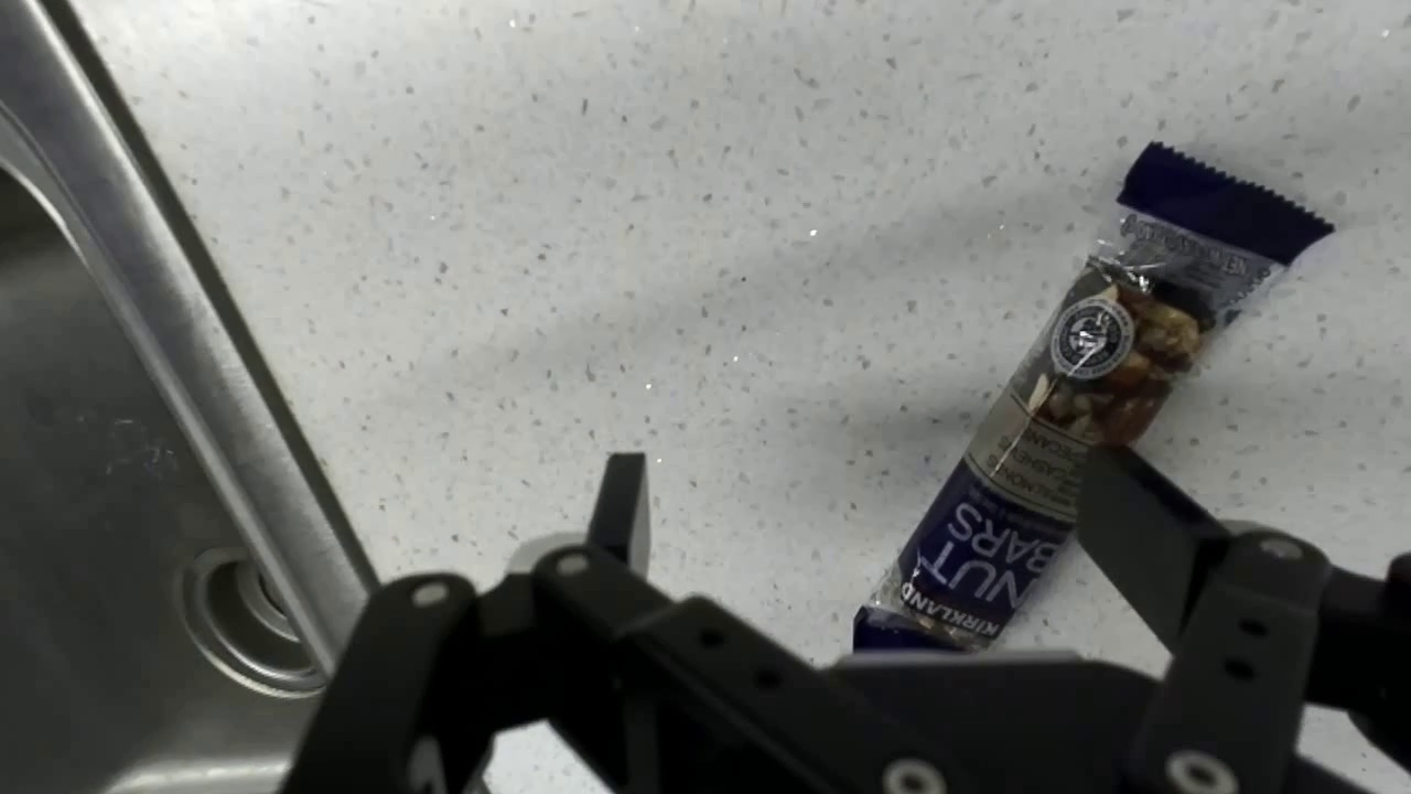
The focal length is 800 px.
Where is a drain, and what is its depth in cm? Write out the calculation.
Pixel: (233, 610)
Edge pixels: (197, 558), (284, 696)
Size in pixels = √((284 − 197)² + (696 − 558)²) = 163 px
Physical size ≈ 10.9 cm
Depth = focal length × physical size / size in pixels = 800 × 10.9 / 163 = 53.5 cm
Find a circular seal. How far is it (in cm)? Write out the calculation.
Pixel: (1089, 343)
Edge pixels: (1091, 297), (1091, 378)
Size in pixels = 378 − 297 = 81 px
Physical size ≈ 2.0 cm
Depth = focal length × physical size / size in pixels = 800 × 2.0 / 81 = 19.8 cm
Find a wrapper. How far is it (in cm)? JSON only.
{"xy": [1203, 238], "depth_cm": 18.6}
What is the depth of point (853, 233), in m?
0.21
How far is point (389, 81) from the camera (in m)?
0.22
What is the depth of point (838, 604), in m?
0.26
